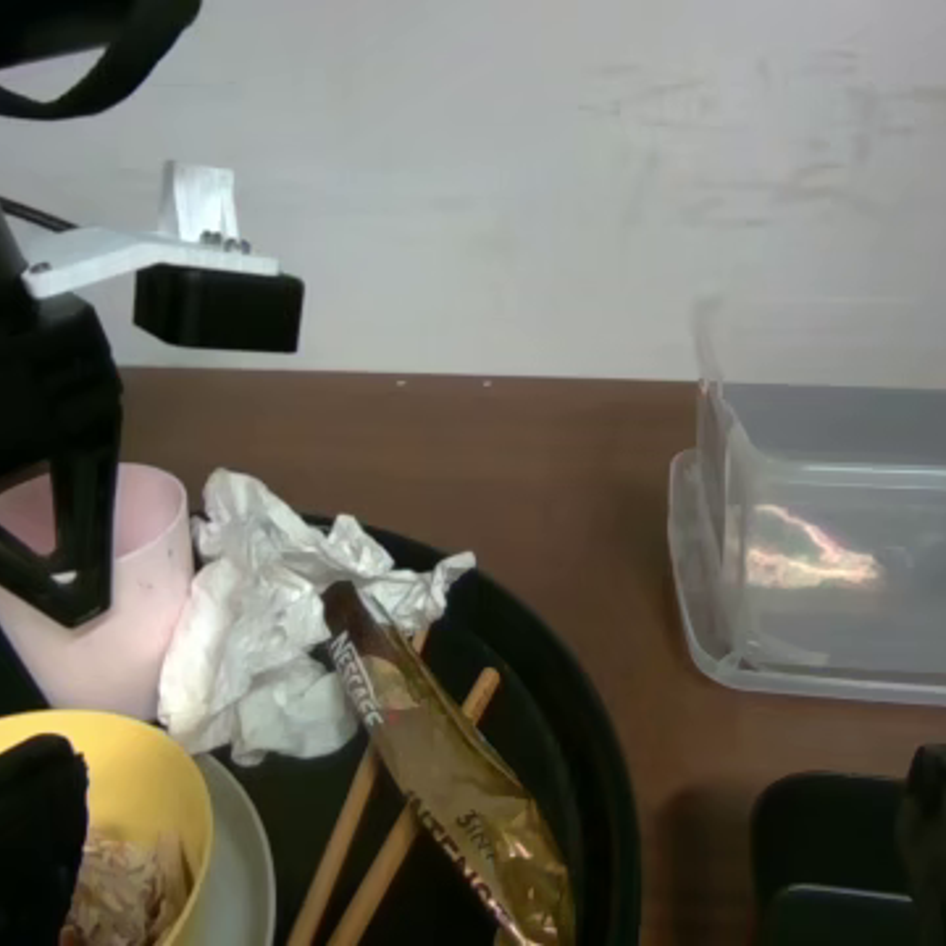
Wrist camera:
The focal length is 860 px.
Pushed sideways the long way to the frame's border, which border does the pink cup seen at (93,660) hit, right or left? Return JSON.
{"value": "right"}
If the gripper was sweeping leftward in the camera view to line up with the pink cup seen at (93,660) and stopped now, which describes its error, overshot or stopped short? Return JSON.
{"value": "stopped short"}
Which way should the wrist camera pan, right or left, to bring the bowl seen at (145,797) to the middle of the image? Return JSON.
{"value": "left"}
